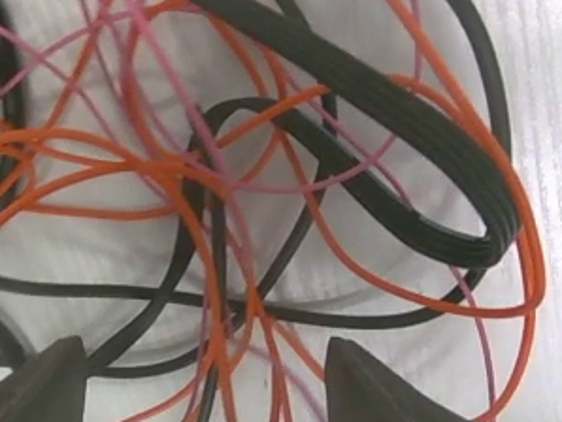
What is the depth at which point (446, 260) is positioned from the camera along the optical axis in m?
0.142

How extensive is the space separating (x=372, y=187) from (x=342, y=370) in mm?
38

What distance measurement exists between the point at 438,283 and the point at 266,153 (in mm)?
51

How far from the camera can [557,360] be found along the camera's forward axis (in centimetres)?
18.0

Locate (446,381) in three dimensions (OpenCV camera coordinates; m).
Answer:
(0.041, 0.043, 0.185)

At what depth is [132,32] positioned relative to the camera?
6.45 inches

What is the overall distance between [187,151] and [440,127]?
0.074 m

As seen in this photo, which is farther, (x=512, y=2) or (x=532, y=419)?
(x=532, y=419)

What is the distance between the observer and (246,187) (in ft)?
0.565

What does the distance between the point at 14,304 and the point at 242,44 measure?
93mm

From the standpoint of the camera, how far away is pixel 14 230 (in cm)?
18.3

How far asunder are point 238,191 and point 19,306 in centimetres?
7.0

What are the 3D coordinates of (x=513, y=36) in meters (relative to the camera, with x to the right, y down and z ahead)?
(0.047, -0.035, 0.157)

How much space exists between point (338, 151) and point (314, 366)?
0.208 feet

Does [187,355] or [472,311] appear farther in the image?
[187,355]

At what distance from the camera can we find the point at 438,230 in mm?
145

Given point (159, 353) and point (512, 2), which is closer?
point (512, 2)

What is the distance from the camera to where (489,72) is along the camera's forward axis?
15.1 centimetres

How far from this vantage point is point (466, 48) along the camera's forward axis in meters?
0.159

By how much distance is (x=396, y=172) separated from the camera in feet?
0.554

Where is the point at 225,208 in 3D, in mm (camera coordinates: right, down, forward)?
(-13, 0, 167)
